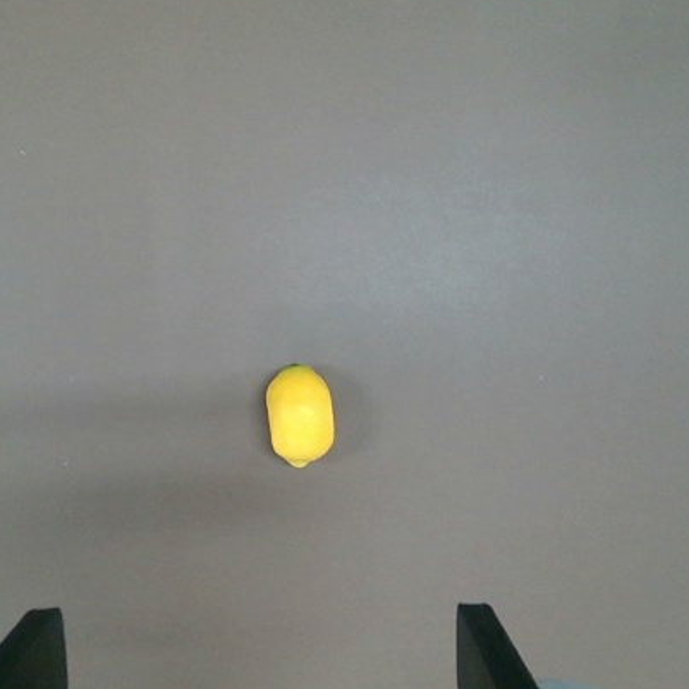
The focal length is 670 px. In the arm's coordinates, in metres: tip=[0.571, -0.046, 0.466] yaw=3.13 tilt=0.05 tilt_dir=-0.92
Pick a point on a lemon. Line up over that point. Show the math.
Lemon: pixel (298, 397)
Spot straight below the gripper: (303, 409)
Error right in the image ≈ -0.004 m
Error up in the image ≈ 0.010 m
Image right, in the arm's axes = (cos(yaw), sin(yaw)) = (cos(3.13), sin(3.13)) = (-1.000, 0.012)
Image up, in the arm's axes = (-sin(yaw), cos(yaw)) = (-0.012, -1.000)
Move = error right × image right + error up × image up = -0.004 × (-1.000, 0.012) + 0.010 × (-0.012, -1.000) = (0.004, -0.010) m
Goal = tip + move = (0.571, -0.046) + (0.004, -0.010) = (0.575, -0.056) m
Distance to move = √(0.004² + (-0.010)²) = 0.011 m
Lined up already (within 0.02 m)? 0.011 < 0.02, so yes
